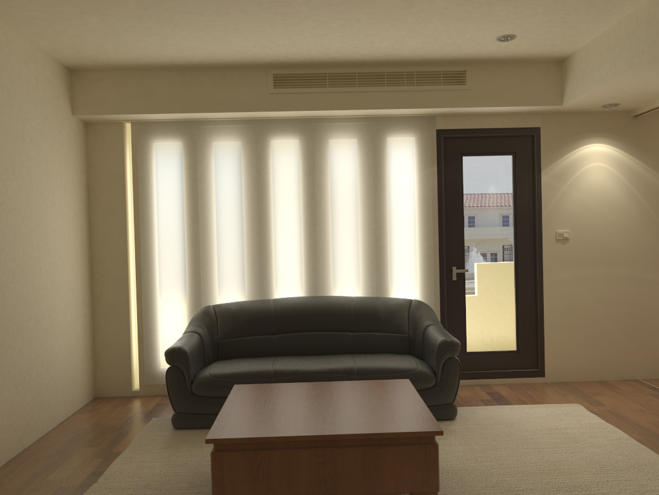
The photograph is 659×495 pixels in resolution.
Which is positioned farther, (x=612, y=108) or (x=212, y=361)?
(x=612, y=108)

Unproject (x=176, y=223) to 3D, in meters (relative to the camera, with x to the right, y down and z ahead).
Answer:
(-1.45, -0.22, 5.40)

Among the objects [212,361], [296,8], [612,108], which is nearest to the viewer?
[296,8]

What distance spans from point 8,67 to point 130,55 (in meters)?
0.98

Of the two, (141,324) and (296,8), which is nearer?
(296,8)

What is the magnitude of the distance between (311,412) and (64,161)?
3210 millimetres

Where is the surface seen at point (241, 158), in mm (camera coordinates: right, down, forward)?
(-832, -844, 5403)

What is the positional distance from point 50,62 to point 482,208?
13.3 ft

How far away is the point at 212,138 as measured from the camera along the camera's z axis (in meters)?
5.39

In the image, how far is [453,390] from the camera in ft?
14.6

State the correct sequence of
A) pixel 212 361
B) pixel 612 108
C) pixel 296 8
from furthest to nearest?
pixel 612 108, pixel 212 361, pixel 296 8

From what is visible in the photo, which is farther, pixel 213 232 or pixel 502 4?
pixel 213 232

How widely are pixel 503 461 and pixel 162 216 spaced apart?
361 cm

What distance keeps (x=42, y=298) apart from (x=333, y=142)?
2.84 metres

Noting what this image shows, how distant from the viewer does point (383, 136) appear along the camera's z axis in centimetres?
544

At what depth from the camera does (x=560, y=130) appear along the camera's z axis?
18.0 feet

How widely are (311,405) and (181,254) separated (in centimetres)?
258

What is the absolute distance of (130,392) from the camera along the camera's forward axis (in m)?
5.43

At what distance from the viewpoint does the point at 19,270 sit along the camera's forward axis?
13.5 feet

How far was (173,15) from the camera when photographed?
3.89m

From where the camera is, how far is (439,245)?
18.0 feet

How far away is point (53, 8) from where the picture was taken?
147 inches

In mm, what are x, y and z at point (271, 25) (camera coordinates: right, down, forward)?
(-421, -1601, 4121)
